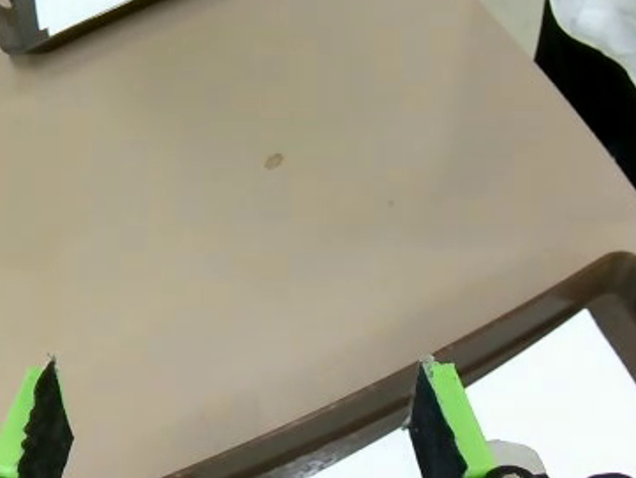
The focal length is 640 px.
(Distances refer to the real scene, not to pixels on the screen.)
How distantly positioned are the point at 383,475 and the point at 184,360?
0.462ft

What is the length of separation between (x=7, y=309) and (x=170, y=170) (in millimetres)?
157

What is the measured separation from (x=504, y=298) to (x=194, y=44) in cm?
30.3

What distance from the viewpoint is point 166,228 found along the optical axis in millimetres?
431

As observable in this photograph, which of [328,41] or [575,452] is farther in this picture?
[328,41]

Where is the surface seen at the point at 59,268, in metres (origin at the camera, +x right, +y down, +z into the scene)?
(-0.182, 0.023, 0.430)

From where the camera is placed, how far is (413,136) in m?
0.43

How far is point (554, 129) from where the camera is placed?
1.376 feet

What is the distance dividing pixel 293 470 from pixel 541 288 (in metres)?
0.18

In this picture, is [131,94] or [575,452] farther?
[131,94]

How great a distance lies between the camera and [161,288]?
16.28 inches

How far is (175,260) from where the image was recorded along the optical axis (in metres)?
0.42

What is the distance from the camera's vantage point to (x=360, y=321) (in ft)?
1.26

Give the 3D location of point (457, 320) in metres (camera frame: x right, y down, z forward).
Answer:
(0.084, 0.049, 0.377)

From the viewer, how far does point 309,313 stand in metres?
0.39

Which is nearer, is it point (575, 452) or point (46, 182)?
point (575, 452)

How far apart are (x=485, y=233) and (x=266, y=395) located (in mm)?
166

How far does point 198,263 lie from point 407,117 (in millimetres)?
174

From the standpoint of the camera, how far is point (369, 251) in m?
0.40

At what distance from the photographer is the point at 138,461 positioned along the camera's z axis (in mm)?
369

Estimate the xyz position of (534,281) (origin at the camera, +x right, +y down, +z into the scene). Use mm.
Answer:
(133, 27, 379)
